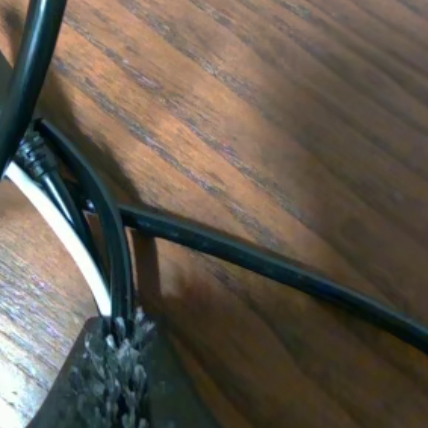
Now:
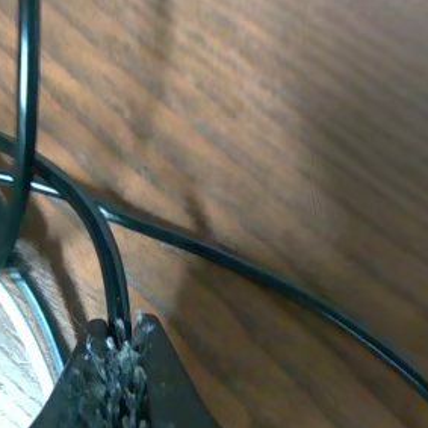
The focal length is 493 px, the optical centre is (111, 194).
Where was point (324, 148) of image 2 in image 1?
[399, 105]
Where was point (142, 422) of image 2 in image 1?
on the gripper
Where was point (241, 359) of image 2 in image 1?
[289, 400]
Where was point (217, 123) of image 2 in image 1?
[250, 72]
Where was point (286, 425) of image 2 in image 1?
out of view
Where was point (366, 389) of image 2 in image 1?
out of view
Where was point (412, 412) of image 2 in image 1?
out of view
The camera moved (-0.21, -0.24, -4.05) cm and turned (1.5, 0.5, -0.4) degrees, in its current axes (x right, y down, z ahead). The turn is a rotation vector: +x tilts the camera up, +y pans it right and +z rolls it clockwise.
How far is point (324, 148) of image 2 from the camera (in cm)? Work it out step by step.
Same point in image 1: (399, 105)
Lens distortion: small
Without the rotation = (399, 105) rotated by (-1.5, -0.5, 0.4) degrees = (393, 121)
Disparity in x = 393 - 324 = 69 px
Pixels from centre = 393 - 111 = 282 px
Depth = (focal length · move right - pixels from centre · move ahead) / disparity = (493 · (-0.21) - 282 · (-4.05)) / 69 = (-103.53 - (-1142.1)) / 69 = 1038.57 / 69 = 15.1 cm
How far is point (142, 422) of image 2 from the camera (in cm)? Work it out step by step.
Same point in image 1: it moves with the camera, so can't triangulate
Estimated depth ≈ 6.5 cm
